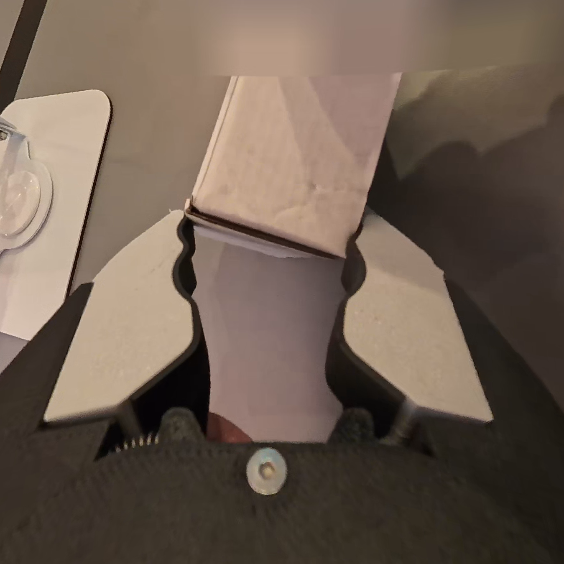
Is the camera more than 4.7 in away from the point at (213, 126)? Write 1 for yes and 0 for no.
1
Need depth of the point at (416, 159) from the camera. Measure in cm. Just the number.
18.8
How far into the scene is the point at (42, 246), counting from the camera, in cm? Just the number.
28.5
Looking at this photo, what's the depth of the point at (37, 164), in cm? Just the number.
29.3
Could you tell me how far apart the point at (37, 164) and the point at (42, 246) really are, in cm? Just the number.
8.1
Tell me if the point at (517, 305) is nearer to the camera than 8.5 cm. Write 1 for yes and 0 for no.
0
